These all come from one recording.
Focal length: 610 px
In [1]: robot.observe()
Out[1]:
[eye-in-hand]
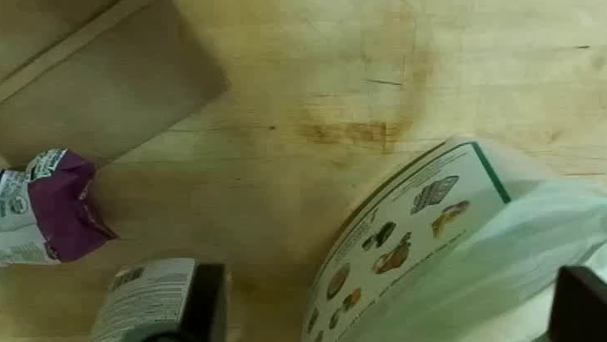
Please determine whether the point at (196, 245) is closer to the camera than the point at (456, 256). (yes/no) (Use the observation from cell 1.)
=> no
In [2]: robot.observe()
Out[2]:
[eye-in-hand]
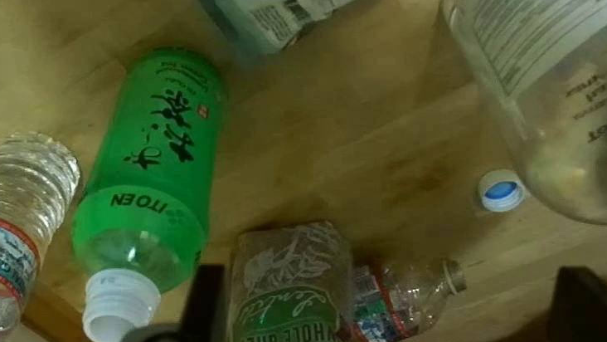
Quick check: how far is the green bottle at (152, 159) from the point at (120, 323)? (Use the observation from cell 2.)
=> Between the green bottle at (152, 159) and the point at (120, 323), the distance is 0.082m.
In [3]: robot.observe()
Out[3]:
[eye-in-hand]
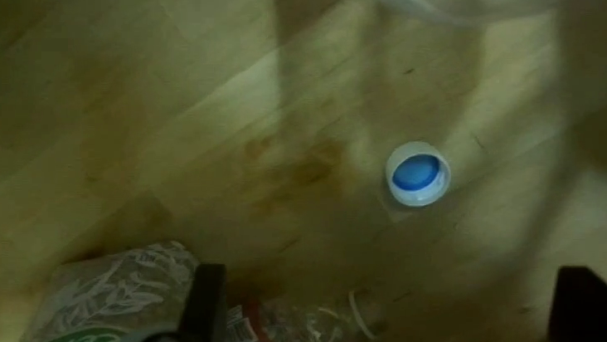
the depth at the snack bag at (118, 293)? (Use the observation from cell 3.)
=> The distance between the camera and the snack bag at (118, 293) comes out to 0.269m.
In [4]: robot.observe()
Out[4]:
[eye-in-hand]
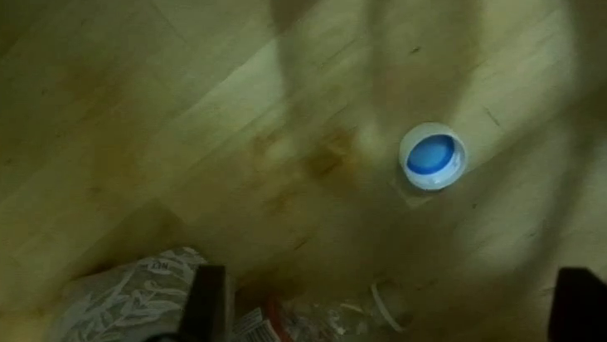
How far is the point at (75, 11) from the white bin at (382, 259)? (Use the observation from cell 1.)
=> The 3D distance between the point at (75, 11) and the white bin at (382, 259) comes to 0.243m.
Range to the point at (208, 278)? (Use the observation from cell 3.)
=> The point at (208, 278) appears at a camera distance of 0.144m.
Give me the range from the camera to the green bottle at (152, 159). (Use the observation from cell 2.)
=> The camera sees the green bottle at (152, 159) at a depth of 0.289m.
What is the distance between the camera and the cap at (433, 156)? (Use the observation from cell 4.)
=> The cap at (433, 156) has a depth from the camera of 0.306m.
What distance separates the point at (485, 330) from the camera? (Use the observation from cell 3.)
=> The z-distance from the camera to the point at (485, 330) is 0.375m.
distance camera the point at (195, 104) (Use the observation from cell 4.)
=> Along the camera's viewing axis, the point at (195, 104) is 0.282m out.
